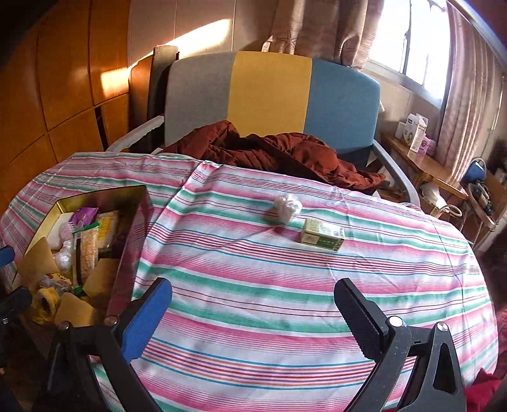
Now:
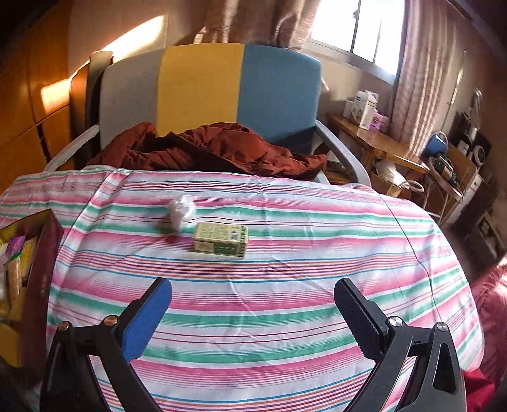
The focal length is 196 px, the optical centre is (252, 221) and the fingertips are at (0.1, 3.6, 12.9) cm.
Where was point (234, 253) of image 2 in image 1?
[332, 247]
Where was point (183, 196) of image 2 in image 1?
[288, 195]
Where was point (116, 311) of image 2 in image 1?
[231, 288]
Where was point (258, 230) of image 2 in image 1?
[345, 231]
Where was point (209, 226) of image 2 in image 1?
[316, 223]
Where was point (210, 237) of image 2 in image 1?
[318, 231]
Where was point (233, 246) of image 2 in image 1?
[333, 241]
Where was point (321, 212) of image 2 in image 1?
[387, 224]
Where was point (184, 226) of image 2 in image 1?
[290, 221]
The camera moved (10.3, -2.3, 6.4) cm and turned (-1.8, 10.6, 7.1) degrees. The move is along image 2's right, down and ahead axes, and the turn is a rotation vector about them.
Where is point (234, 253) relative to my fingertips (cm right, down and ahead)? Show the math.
Same point in image 1: (332, 247)
Lens distortion: too large to triangulate
Depth by eye ≈ 26.4 cm
Right of the camera = (x - centre x) * depth / focal length = (234 - 252) * 26.4 / 196 = -2.4 cm
Down from the camera = (y - centre y) * depth / focal length = (253 - 221) * 26.4 / 196 = 4.3 cm
From the fingertips = (right, down, depth) - fingertips = (-2.4, 4.3, 26.4) - (0.1, 3.6, 12.9) = (-2.5, 0.7, 13.5) cm
Would the fingertips close on that exact spot? no
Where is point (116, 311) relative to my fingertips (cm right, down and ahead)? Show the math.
Same point in image 1: (231, 288)
Lens distortion: too large to triangulate
Depth by eye ≈ 17.8 cm
Right of the camera ≈ -16.8 cm
Down from the camera ≈ 11.0 cm
From the fingertips = (right, down, depth) - fingertips = (-16.8, 11.0, 17.8) - (0.1, 3.6, 12.9) = (-16.9, 7.4, 4.9) cm
Would the fingertips close on that exact spot? no
